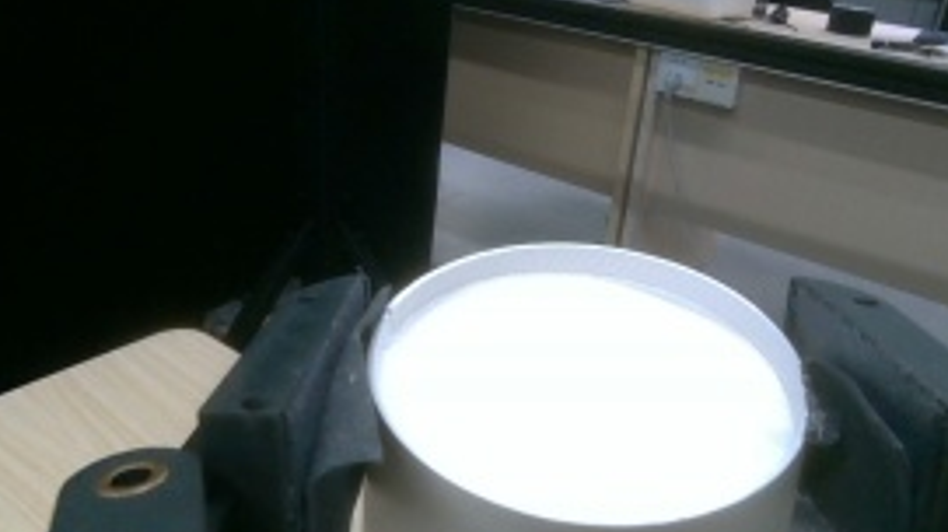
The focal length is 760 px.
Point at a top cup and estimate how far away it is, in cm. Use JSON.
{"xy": [578, 383], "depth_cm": 9.1}
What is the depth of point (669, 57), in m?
1.64
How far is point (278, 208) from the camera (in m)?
1.41
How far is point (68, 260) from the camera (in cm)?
111.6
